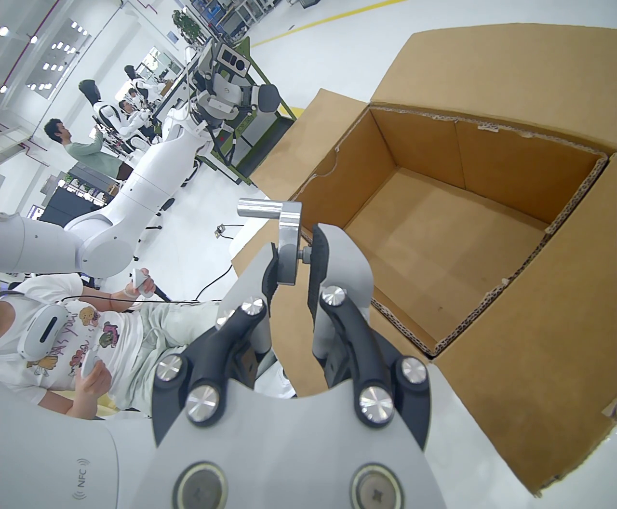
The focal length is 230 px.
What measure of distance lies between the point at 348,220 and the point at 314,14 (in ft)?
14.16

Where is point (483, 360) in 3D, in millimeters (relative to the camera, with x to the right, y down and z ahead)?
(148, 92, 169)

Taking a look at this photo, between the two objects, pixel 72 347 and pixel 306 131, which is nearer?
pixel 306 131

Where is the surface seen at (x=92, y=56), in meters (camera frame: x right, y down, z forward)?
(-4.319, -3.985, 4.369)

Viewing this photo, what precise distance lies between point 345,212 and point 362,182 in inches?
2.66

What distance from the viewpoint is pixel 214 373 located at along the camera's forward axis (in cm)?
6.4

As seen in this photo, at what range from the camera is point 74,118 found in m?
4.52

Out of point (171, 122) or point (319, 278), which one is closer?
point (319, 278)

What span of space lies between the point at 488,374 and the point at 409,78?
0.38m

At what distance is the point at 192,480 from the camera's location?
45mm

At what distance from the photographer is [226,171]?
2297mm

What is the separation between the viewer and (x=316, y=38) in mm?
2731

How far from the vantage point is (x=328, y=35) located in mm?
2559

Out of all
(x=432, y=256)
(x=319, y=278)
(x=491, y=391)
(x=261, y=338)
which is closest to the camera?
(x=261, y=338)

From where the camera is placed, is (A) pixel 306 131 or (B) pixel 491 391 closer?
(B) pixel 491 391

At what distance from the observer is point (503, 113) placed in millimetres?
216

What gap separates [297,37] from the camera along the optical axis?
3133 mm

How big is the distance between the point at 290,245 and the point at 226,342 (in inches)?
2.29

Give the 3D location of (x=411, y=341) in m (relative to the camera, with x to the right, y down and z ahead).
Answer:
(0.121, 0.102, 0.237)

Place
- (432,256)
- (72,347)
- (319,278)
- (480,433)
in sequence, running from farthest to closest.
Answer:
(72,347) > (432,256) > (480,433) > (319,278)

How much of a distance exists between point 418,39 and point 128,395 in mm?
1163

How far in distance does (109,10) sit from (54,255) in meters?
7.32

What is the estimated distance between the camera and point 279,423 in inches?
2.19
